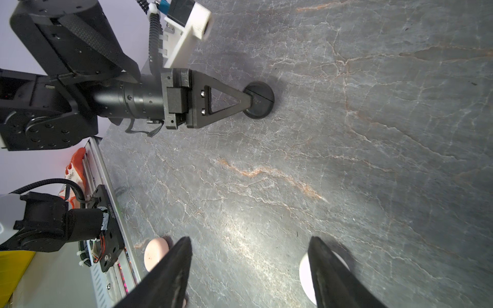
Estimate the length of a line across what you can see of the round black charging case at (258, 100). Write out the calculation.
Real size ≈ 5.3 cm
Opposite edges: (258, 81), (259, 118)
Size in the image = √((259 - 258)² + (118 - 81)²) = 37 px
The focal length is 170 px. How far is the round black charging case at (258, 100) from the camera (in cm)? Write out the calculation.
Distance = focal length · real size / size in the image = 170 · 5.3 / 37 = 24.4 cm
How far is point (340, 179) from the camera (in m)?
0.20
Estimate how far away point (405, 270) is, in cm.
15.5
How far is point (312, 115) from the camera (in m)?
0.23
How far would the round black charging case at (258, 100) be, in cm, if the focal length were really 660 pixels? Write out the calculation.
Distance = focal length · real size / size in the image = 660 · 5.3 / 37 = 94.5 cm
